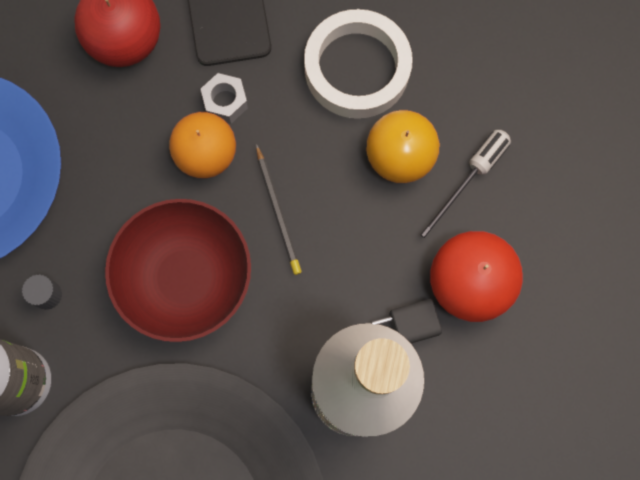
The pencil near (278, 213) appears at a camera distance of 79.3 cm.
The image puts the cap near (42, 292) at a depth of 75.1 cm.
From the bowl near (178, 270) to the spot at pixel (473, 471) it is 31.8 cm.
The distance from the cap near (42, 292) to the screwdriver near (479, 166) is 41.0 cm.
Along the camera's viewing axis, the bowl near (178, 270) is 78.3 cm out.
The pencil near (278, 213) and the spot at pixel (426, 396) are 21.4 cm apart.
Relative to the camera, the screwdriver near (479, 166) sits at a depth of 79.4 cm.
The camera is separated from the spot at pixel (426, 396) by 76.5 cm.
